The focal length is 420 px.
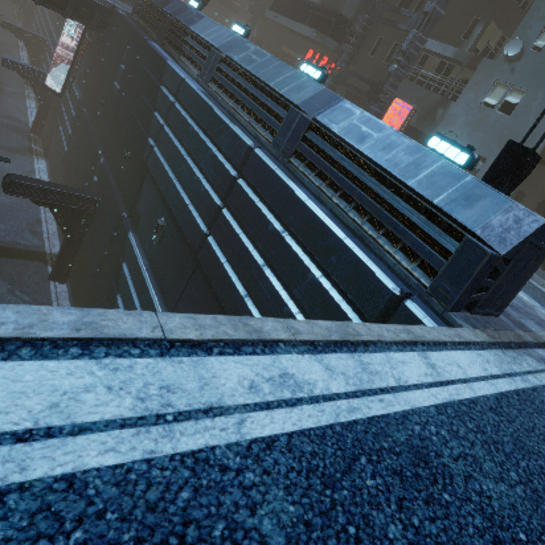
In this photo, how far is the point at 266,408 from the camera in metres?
3.07

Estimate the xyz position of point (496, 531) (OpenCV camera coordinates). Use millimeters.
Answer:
(1625, 1833, 3166)

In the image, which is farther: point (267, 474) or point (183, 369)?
point (183, 369)

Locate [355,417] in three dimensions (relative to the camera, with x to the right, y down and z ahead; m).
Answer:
(0.67, 1.11, 3.45)

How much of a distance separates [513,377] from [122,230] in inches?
583

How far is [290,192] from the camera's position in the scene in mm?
9411

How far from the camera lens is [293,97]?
10.7m

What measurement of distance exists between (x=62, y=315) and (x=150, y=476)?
3.82ft

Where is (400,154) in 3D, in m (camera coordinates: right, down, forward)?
(2.59, -2.41, 8.13)

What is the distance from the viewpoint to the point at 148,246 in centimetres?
1542

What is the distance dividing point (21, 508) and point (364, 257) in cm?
643

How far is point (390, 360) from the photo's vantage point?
452 centimetres

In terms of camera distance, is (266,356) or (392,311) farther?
(392,311)

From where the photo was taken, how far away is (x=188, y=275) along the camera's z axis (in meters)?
12.9

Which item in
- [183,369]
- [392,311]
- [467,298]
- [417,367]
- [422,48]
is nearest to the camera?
[183,369]

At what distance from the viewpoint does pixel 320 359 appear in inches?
155

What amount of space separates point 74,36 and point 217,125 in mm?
23484

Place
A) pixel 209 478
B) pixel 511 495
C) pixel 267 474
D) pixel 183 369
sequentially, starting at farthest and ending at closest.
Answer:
pixel 511 495, pixel 183 369, pixel 267 474, pixel 209 478

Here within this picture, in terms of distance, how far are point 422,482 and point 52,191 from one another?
1907 centimetres

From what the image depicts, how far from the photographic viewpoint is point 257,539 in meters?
2.31

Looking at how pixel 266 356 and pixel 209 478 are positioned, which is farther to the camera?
pixel 266 356

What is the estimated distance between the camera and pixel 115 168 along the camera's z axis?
1946 centimetres

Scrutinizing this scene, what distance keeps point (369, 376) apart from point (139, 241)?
13.7 meters
